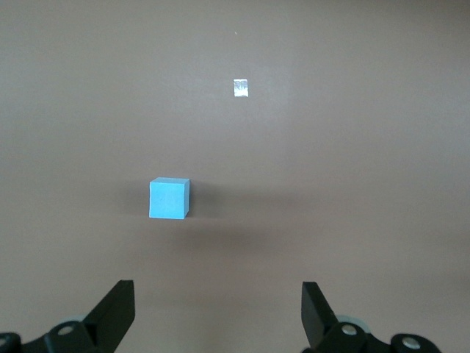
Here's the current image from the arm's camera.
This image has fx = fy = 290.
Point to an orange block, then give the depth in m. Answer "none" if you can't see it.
none
